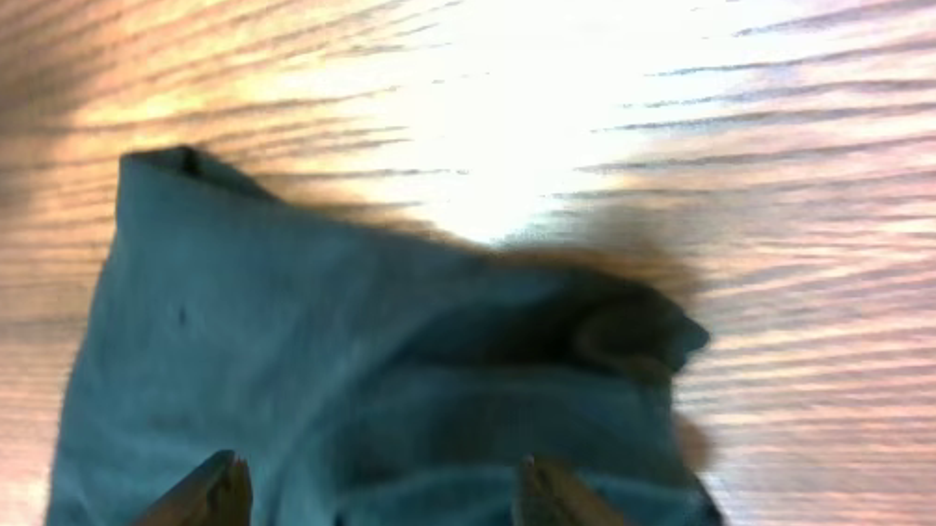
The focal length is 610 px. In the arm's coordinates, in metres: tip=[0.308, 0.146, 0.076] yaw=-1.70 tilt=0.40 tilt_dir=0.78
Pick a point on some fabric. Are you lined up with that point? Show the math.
Fabric: pixel (358, 352)
Spot straight below the gripper: (464, 349)
Gap right in the image: about -0.028 m
Gap up in the image: about -0.003 m
Image right, in the arm's axes = (cos(yaw), sin(yaw)) = (cos(-1.70), sin(-1.70)) = (-0.129, -0.992)
Image up, in the arm's axes = (-sin(yaw), cos(yaw)) = (0.992, -0.129)
Move = gap right * image right + gap up * image up = -0.028 * (-0.129, -0.992) + (-0.003) * (0.992, -0.129) = (0.001, 0.028) m
Goal = tip + move = (0.308, 0.146) + (0.001, 0.028) = (0.309, 0.174) m
Distance to move = sqrt(0.001^2 + 0.028^2) = 0.028 m
Lined up (within 0.02 m)? 0.028 >= 0.02, so no
